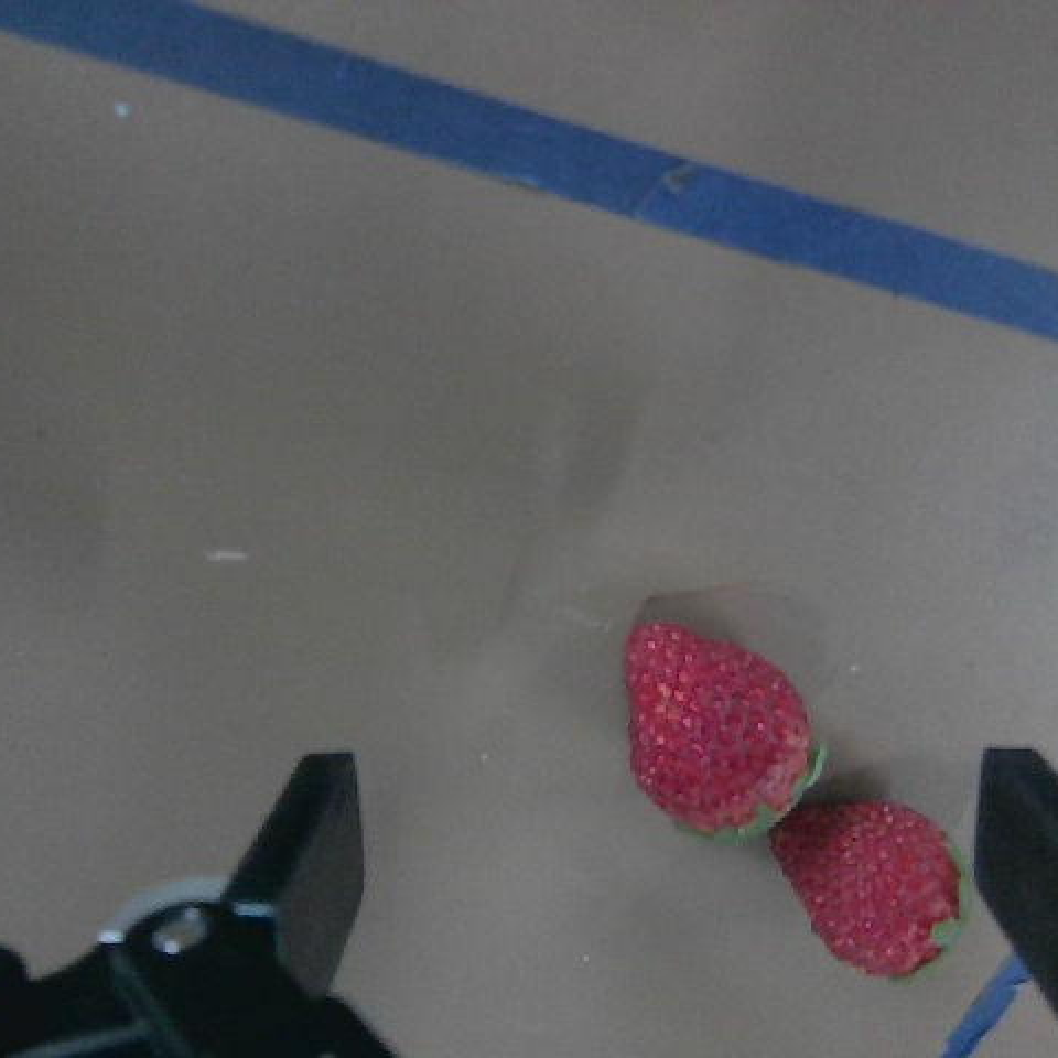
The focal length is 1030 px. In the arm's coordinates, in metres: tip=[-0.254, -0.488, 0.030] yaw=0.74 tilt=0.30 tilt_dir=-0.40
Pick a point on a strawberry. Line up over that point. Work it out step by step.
Strawberry: at (728, 759)
Where the gripper would land: (660, 760)
Offset right in the picture ≈ 0.010 m
Offset up in the picture ≈ 0.002 m
Picture right, in the arm's axes = (cos(yaw), sin(yaw)) = (cos(0.74), sin(0.74)) = (0.738, 0.674)
Picture up, in the arm's axes = (-sin(yaw), cos(yaw)) = (-0.674, 0.738)
Move = offset right × picture right + offset up × picture up = 0.010 × (0.738, 0.674) + 0.002 × (-0.674, 0.738) = (0.006, 0.008) m
Target = tip + move = (-0.254, -0.488) + (0.006, 0.008) = (-0.248, -0.480) m
Distance to move = √(0.006² + 0.008²) = 0.010 m
Lined up to begin with (within 0.02 m)? 0.010 < 0.02, so yes
